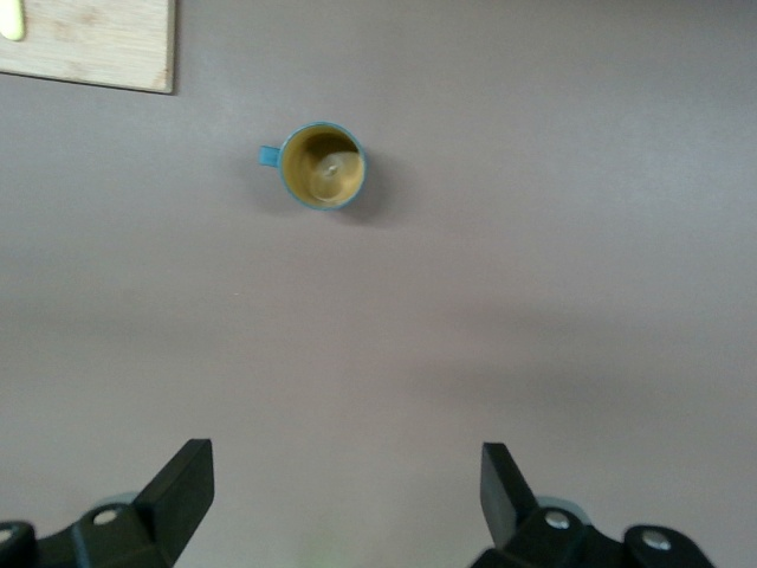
Input: Lateral avoidance of the cup at column 319, row 162: which direction should the gripper move?
Output: Right
Input: Quick check: is the gripper on the right side of the handle at column 269, row 154?
Output: Yes
Input: would the gripper's fingertips end up beyond the handle at column 269, row 154 after going 43 centimetres forward?
Output: Yes
